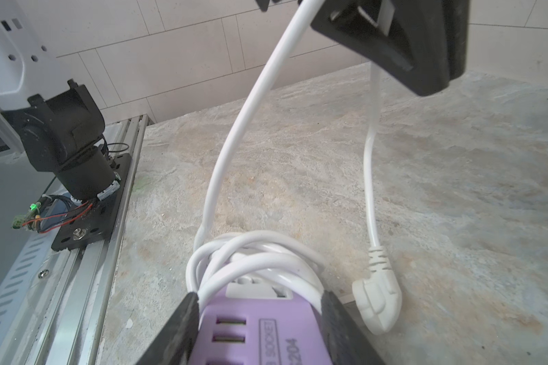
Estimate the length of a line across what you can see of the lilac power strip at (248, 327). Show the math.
True size ~ 4.2 cm
Edge pixels: (200, 327), (318, 327)
Size in pixels = 318 - 200 = 118 px
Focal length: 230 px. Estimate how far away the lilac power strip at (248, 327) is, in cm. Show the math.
Distance = focal length * true size / size in pixels = 230 * 4.2 / 118 = 8.2 cm
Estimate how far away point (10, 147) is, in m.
0.565
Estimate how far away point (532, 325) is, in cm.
16.4
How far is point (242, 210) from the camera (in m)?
0.300
